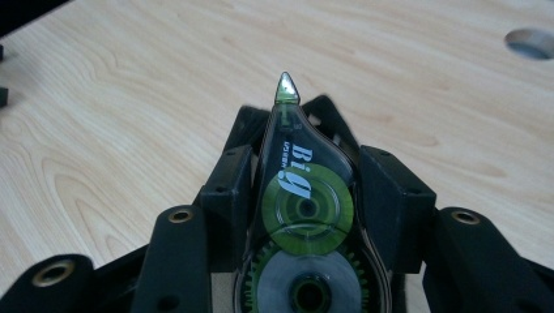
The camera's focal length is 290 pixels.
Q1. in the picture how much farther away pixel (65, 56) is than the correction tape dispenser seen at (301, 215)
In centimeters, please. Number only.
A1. 27.4

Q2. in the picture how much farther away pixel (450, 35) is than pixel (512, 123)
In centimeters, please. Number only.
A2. 6.4

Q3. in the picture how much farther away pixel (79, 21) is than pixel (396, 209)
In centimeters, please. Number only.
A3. 31.9

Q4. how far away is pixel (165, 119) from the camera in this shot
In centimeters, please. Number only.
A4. 27.8

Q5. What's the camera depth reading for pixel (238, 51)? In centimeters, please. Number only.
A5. 32.1

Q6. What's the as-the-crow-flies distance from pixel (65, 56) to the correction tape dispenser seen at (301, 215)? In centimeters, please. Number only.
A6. 40.9

